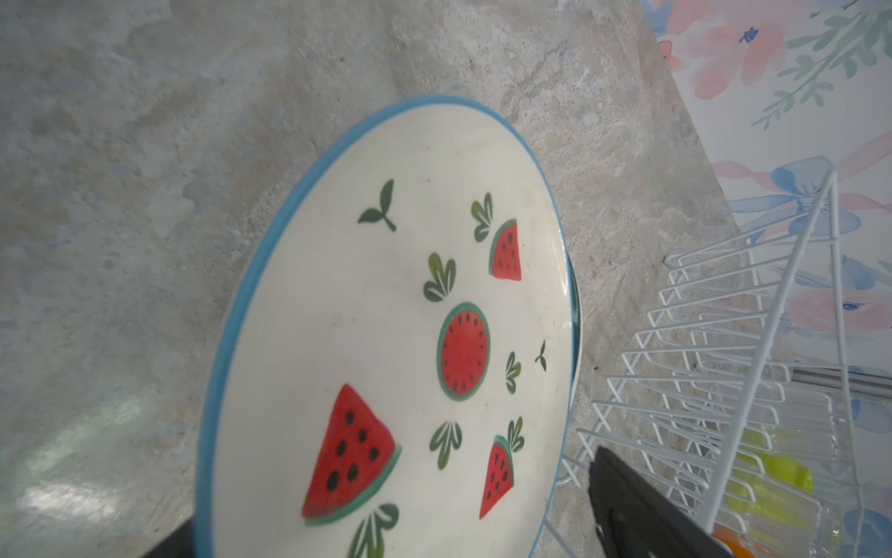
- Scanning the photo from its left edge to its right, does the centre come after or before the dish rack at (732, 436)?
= before
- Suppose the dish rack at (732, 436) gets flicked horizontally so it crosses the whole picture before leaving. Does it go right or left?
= left
